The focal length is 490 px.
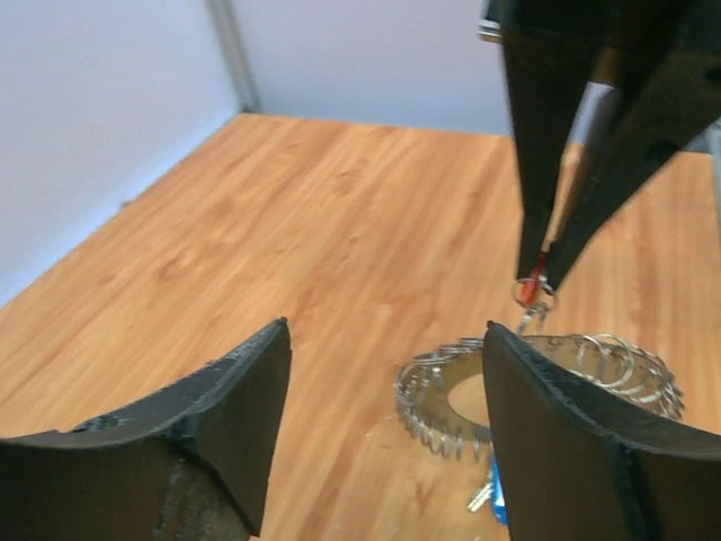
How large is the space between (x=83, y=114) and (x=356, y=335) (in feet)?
1.51

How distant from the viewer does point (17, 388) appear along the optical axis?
465mm

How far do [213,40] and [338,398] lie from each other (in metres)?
0.66

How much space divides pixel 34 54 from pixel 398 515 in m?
0.61

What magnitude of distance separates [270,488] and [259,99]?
72.1 centimetres

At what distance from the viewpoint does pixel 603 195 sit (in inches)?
5.50

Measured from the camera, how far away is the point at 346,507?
13.22 inches

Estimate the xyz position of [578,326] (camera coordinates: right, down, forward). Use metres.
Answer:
(0.191, 0.049, 0.415)

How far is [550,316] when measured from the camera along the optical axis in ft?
1.41

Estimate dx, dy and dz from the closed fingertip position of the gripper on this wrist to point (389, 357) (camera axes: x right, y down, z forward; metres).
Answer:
(0.017, 0.057, 0.274)

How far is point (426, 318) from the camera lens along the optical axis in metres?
0.45

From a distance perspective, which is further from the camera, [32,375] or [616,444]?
[32,375]

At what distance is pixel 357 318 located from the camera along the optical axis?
0.46 m

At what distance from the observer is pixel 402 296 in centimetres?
47.4

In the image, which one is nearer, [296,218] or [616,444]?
[616,444]

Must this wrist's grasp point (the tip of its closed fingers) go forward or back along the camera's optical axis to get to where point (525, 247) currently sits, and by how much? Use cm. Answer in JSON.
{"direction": "forward", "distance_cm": 2.2}

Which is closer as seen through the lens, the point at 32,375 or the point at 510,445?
the point at 510,445

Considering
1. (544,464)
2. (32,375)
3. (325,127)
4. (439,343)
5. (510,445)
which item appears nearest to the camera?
(544,464)

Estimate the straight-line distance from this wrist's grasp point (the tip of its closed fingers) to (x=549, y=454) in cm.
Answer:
6.9

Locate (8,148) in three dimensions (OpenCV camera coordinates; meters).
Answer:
(-0.386, -0.134, 0.558)

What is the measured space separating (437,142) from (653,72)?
0.60 metres

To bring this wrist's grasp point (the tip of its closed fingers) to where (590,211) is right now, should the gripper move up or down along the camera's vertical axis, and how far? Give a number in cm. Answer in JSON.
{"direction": "up", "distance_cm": 3.7}

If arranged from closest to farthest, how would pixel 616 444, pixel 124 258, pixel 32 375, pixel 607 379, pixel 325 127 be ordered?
pixel 616 444 → pixel 607 379 → pixel 32 375 → pixel 124 258 → pixel 325 127

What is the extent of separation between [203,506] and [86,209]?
669 mm

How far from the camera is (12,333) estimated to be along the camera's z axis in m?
0.52

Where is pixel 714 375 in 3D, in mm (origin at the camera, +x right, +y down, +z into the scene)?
(277, 82, 360)

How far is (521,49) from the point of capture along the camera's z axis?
0.10 metres
